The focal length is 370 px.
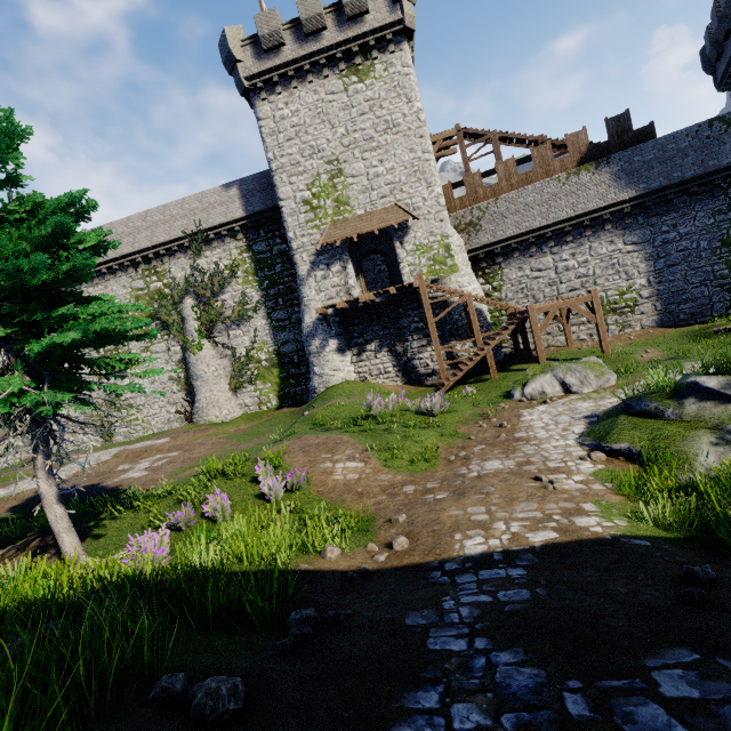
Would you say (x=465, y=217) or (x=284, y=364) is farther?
(x=284, y=364)

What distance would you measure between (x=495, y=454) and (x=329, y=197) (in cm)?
1875

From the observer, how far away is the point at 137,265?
2752cm

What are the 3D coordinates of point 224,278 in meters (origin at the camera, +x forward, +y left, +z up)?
(26.42, 10.20, 6.32)

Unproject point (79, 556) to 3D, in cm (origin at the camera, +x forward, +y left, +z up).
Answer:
(737, 577, -386)

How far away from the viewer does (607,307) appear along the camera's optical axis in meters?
21.9

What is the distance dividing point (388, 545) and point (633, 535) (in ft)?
11.6

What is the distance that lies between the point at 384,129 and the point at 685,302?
65.1ft

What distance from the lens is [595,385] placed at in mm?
13617

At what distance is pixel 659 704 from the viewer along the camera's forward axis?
2098 millimetres

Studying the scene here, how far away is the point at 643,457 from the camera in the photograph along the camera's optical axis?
735 cm

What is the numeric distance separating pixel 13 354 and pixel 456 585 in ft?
30.4

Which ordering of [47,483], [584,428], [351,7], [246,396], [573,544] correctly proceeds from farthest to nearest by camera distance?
1. [246,396]
2. [351,7]
3. [584,428]
4. [47,483]
5. [573,544]

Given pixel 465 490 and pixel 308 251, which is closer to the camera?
pixel 465 490

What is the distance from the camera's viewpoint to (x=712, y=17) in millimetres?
20531

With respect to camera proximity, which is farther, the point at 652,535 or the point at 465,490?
the point at 465,490

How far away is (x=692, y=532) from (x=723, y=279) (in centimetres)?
2180

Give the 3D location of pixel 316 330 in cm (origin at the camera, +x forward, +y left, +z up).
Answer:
(2284, 303, 218)

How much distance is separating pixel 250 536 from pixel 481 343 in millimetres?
17312

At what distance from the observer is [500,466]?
8742 mm

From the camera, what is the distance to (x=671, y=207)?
1994cm

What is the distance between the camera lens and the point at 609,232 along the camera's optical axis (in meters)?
21.3

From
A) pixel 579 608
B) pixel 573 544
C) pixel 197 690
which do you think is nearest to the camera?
pixel 197 690
